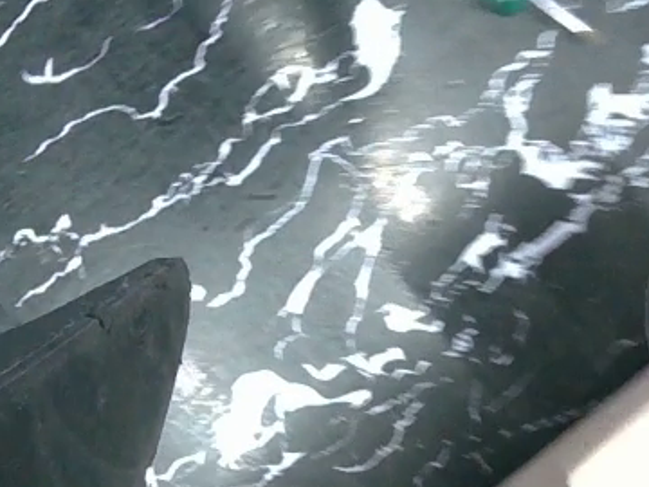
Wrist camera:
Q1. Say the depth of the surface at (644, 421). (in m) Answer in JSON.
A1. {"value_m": 0.199}

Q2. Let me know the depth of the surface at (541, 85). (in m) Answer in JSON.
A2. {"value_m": 0.271}

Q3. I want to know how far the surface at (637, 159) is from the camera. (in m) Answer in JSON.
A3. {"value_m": 0.284}

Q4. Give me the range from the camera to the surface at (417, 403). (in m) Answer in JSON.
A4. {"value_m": 0.302}

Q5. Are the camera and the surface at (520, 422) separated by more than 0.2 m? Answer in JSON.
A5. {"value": true}

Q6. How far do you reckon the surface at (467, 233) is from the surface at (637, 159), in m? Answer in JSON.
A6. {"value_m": 0.072}

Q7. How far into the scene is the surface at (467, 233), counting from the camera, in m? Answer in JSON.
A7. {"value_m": 0.284}

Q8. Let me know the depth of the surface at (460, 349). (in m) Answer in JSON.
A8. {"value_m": 0.298}

